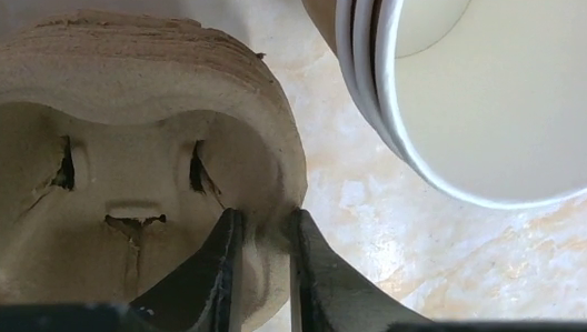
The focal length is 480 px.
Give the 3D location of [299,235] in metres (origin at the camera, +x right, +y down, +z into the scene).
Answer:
(0.001, 0.017, 0.120)

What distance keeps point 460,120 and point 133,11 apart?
0.128 meters

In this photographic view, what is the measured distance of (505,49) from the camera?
16.1 cm

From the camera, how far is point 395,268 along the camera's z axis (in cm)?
29.0

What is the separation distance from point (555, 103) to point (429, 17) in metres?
0.065

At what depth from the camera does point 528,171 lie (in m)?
0.124

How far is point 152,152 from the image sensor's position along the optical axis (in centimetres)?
16.9

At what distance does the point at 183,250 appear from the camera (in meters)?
0.172

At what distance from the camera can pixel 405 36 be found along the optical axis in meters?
0.186

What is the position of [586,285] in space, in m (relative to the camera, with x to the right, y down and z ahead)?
(0.206, 0.084, 0.347)

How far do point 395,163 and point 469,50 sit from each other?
3.53 inches

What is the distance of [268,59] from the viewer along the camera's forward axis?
0.208 meters

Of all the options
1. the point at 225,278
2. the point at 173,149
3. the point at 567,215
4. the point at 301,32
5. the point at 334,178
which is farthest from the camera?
the point at 567,215

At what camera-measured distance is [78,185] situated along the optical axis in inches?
6.60

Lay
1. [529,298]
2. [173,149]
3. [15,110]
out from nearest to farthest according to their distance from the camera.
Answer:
[15,110], [173,149], [529,298]

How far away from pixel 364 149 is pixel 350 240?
57 mm

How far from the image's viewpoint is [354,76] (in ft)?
0.378

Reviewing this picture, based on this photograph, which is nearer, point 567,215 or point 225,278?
point 225,278

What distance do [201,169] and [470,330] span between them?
0.143 metres

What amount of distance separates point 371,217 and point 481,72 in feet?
0.399

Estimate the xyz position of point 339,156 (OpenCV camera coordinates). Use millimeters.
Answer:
(23, -5, 242)

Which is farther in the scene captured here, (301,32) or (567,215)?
(567,215)

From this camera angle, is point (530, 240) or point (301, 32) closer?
point (301, 32)
